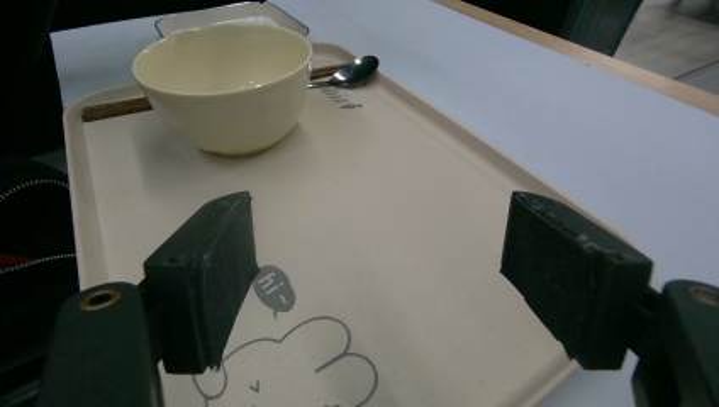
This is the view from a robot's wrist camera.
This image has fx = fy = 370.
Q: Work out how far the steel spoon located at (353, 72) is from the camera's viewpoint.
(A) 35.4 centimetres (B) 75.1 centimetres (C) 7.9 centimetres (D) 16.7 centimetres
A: A
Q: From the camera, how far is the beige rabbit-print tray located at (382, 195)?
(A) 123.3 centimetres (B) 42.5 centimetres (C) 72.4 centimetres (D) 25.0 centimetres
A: D
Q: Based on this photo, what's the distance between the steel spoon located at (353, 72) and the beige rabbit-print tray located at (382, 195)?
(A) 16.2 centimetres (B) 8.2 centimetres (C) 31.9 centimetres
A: A
